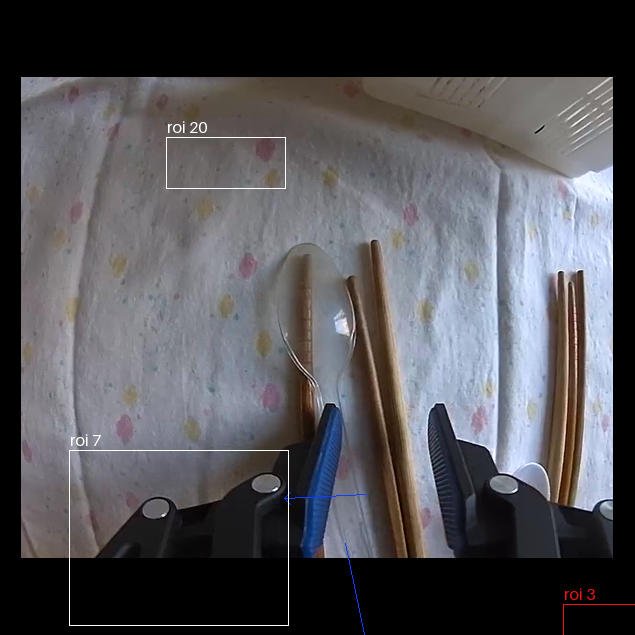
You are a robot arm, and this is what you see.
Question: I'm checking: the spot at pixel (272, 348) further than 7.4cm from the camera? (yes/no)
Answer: yes

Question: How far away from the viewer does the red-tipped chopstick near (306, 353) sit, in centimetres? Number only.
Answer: 13.5

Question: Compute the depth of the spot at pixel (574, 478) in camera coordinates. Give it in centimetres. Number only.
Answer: 13.8

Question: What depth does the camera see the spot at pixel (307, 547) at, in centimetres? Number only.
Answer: 6.6

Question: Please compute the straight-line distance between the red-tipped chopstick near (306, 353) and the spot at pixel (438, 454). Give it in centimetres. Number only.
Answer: 6.0

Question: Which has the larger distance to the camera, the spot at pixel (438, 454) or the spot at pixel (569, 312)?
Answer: spot at pixel (569, 312)

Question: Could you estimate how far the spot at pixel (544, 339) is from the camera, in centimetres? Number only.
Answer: 14.6

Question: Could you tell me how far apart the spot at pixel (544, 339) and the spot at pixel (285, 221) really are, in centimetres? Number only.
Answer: 12.7

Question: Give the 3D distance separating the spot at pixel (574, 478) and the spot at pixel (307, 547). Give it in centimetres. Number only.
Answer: 15.3

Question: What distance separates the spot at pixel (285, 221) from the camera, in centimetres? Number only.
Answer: 13.9

